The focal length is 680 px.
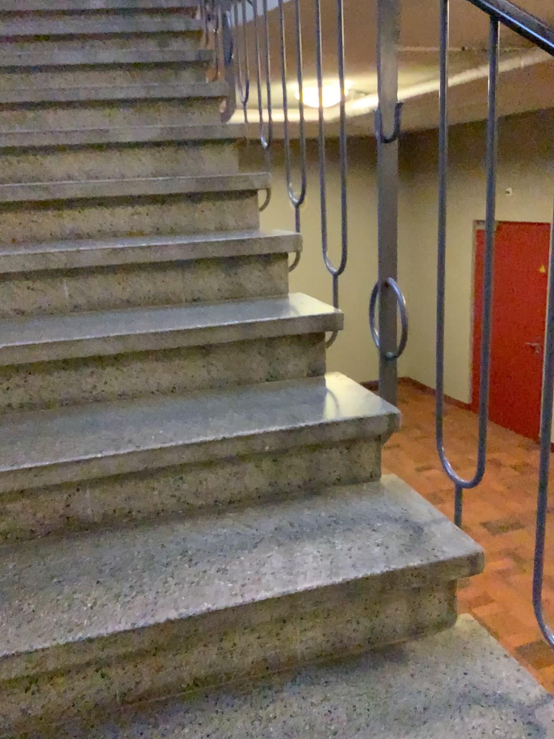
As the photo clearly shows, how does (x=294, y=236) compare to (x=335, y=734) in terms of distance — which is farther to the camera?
(x=294, y=236)

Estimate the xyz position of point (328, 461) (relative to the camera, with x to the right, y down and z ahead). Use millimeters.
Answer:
(109, 194, 1428)

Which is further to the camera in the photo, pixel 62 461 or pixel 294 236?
pixel 294 236

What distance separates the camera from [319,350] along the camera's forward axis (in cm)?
171

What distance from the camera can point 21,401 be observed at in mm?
1532

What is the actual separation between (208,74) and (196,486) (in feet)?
6.74

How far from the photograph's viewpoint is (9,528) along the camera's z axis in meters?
1.28

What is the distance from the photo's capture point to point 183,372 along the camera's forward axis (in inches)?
63.4

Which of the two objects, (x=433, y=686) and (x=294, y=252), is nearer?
(x=433, y=686)

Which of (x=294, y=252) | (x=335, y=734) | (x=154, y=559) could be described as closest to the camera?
(x=335, y=734)

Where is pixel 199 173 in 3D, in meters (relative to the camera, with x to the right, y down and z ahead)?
(-0.25, -0.63, 2.18)

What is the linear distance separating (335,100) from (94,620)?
4.19 feet

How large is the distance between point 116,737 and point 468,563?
0.64 m

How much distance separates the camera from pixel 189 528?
1.33 m

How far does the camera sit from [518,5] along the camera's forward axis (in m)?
2.78

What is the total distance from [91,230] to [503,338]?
52.5 inches

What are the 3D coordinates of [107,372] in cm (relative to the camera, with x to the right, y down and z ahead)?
(-39, 1, 156)

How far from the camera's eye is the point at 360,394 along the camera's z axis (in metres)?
1.54

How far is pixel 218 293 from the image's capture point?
1872 mm

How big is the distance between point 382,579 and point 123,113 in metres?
2.01

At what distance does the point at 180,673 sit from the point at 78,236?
1.35 m

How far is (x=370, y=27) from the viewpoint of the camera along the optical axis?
148 cm

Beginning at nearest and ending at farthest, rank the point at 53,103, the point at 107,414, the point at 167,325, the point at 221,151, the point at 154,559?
the point at 154,559 → the point at 107,414 → the point at 167,325 → the point at 221,151 → the point at 53,103
